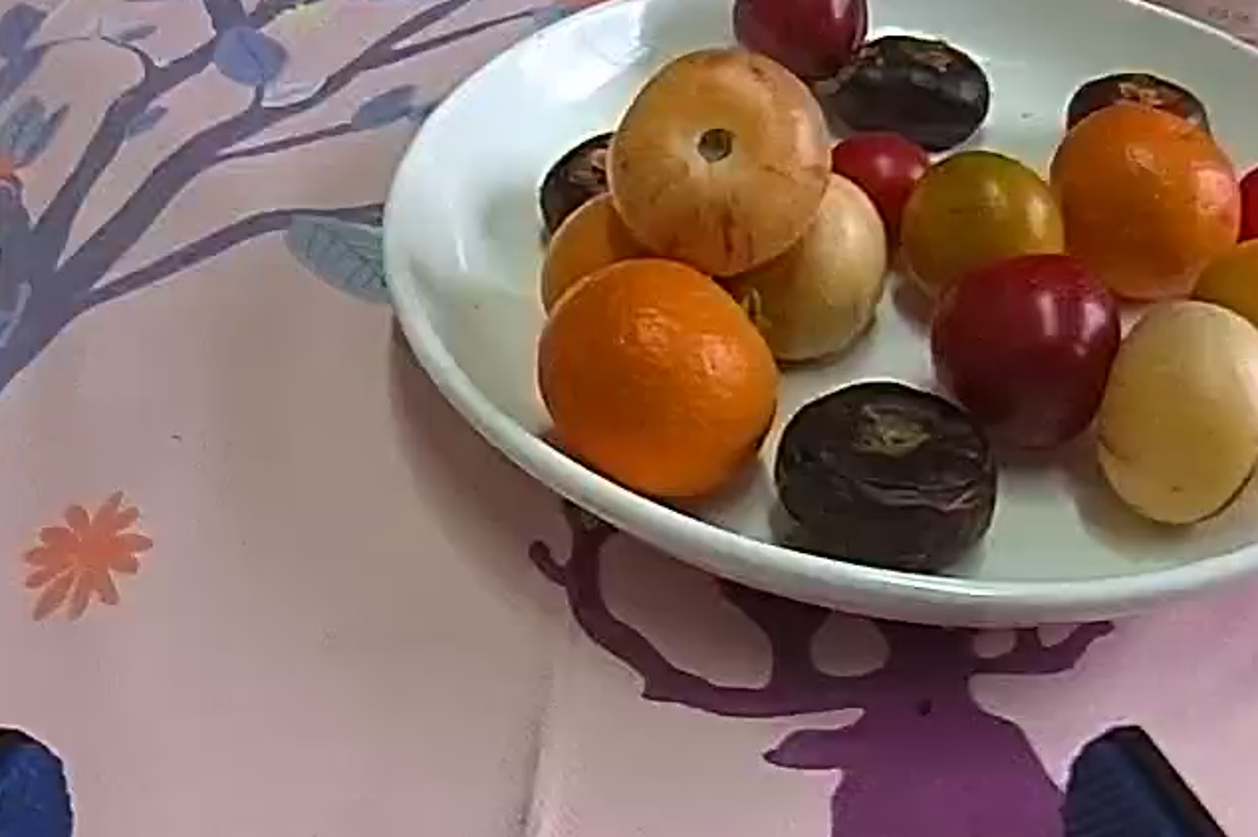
To slide the larger orange near (653, 363) until it touches the pale yellow fruit near (1193, 427), which way, right or left, must the larger orange near (653, 363) be pushed as seen in the image?
Answer:
Right.
If I drag the pale yellow fruit near (1193, 427) straight toward the larger orange near (653, 363), which way does it move in the image, right or left?
Answer:
Left.
